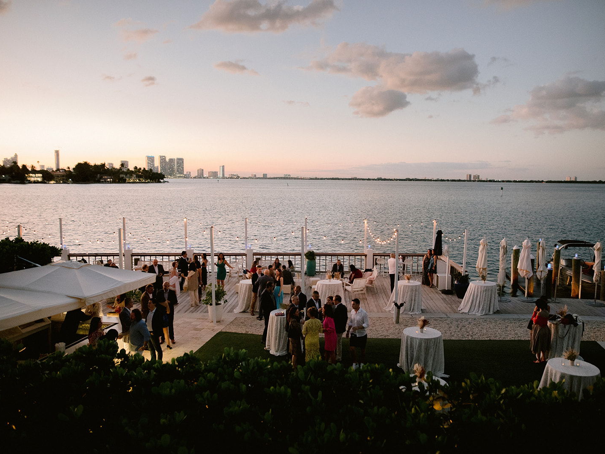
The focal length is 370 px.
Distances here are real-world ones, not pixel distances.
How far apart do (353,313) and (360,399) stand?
4844 mm

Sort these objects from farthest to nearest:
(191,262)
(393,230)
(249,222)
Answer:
1. (249,222)
2. (393,230)
3. (191,262)

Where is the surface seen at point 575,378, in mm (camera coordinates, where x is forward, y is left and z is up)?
(5930, -4477, -2481)

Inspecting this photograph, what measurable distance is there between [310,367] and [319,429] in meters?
1.03

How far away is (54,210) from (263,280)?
7644 cm

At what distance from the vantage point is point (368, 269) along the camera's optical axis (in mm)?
17401

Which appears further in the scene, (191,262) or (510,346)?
(191,262)

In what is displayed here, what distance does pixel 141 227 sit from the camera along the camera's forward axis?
5427 cm

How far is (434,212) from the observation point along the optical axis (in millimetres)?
76082

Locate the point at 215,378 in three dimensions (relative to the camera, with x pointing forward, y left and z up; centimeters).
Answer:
(353, 83, -145)

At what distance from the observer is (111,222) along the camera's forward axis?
56.2 m

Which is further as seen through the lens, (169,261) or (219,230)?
(219,230)

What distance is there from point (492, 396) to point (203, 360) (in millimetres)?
7125

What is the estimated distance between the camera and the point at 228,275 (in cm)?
1790

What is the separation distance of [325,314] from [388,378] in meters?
4.35

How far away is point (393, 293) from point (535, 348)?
417 centimetres

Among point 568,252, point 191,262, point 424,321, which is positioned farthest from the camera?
point 568,252

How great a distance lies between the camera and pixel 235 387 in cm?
333

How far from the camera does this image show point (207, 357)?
890 cm

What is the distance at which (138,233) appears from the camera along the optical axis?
4749 centimetres

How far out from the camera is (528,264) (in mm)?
13453

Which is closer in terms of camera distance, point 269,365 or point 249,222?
point 269,365

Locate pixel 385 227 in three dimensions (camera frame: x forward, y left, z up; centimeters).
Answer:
(5265, -1201, -8)
